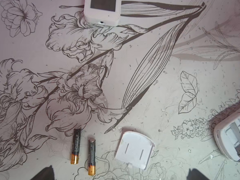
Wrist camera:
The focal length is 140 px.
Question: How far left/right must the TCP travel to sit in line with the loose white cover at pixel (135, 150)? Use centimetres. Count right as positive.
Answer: +2.4

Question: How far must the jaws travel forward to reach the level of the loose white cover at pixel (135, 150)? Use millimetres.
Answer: 85

